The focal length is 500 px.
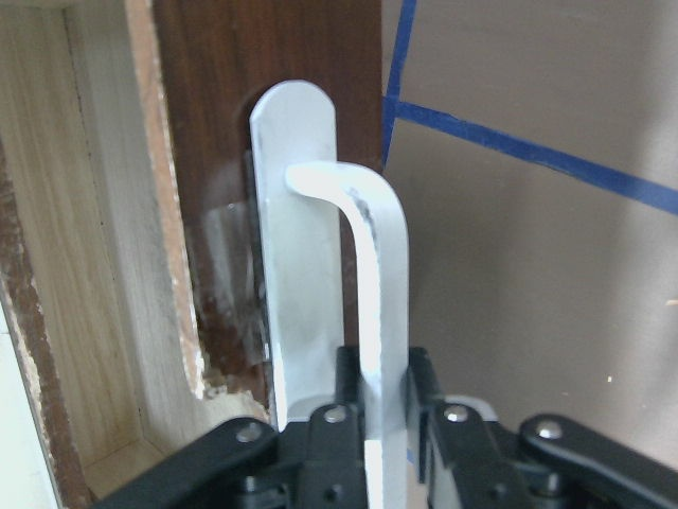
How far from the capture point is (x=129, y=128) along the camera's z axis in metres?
0.291

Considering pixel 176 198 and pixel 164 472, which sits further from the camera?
pixel 176 198

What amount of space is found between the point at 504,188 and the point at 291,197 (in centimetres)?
16.7

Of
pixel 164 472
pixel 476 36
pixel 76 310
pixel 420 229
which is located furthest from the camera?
pixel 76 310

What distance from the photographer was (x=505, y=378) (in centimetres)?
29.3

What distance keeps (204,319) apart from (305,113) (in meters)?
0.058

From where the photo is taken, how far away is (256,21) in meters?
0.117

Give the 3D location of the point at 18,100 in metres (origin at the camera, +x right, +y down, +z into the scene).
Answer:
(-0.203, -0.094, 0.304)

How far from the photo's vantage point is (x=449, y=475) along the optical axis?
0.293ft

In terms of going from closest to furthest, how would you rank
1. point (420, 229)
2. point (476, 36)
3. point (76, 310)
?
point (476, 36), point (420, 229), point (76, 310)

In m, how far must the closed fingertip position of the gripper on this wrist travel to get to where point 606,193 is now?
0.144

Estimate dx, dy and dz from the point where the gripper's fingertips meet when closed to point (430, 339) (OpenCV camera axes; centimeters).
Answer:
(4.3, 1.9, 16.6)

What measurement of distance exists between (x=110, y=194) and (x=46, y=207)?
41 mm

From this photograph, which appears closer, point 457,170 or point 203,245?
point 203,245

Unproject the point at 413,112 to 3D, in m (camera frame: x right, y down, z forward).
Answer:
(0.038, -0.081, 0.288)

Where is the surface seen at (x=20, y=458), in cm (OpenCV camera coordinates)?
(-14.5, 9.1, 21.8)

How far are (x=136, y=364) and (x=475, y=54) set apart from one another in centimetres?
31.8

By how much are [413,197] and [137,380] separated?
0.256m

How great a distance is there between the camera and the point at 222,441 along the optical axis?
0.100m

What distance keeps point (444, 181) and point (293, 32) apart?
17.8 cm

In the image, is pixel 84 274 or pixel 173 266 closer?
pixel 173 266

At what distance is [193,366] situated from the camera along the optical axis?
0.129 metres

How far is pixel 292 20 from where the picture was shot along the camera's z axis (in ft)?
0.402

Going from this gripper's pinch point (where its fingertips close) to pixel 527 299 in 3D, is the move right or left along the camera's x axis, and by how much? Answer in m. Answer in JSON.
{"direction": "right", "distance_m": 0.086}

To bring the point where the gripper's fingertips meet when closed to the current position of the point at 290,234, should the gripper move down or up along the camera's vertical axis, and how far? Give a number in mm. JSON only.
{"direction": "up", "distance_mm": 43}

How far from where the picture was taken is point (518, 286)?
271 millimetres

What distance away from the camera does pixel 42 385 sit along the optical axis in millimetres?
213
